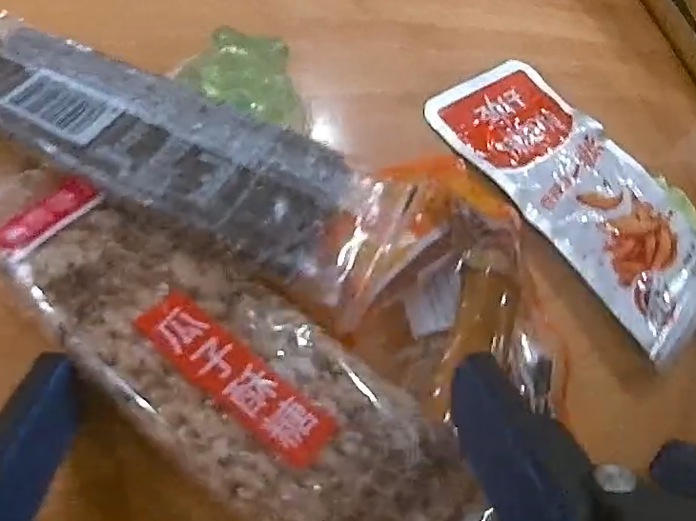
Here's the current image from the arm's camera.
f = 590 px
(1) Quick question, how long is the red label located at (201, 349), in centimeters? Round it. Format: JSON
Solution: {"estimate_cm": 4}
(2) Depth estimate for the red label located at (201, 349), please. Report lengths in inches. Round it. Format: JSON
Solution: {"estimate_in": 5}
